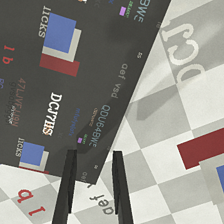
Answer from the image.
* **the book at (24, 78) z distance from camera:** 14 cm
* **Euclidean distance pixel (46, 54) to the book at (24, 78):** 2 cm
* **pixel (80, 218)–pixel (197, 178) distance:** 12 cm
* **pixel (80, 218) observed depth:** 24 cm
